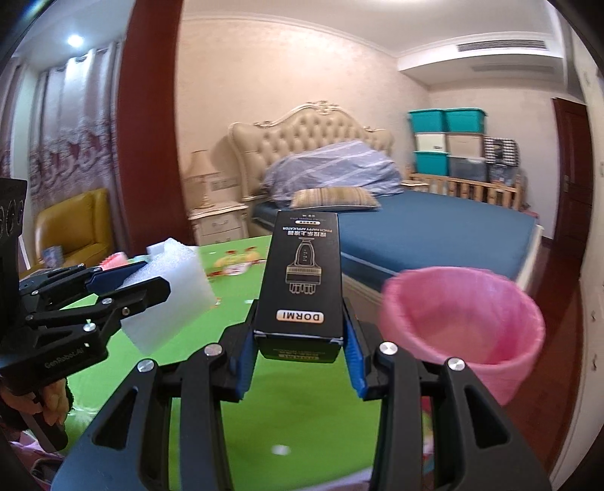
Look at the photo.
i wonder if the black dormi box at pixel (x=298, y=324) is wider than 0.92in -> yes
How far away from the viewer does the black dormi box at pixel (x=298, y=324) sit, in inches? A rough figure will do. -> 4in
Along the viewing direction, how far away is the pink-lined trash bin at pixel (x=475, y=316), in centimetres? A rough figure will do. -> 31cm
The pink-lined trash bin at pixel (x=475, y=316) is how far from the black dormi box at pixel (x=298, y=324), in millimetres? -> 374mm
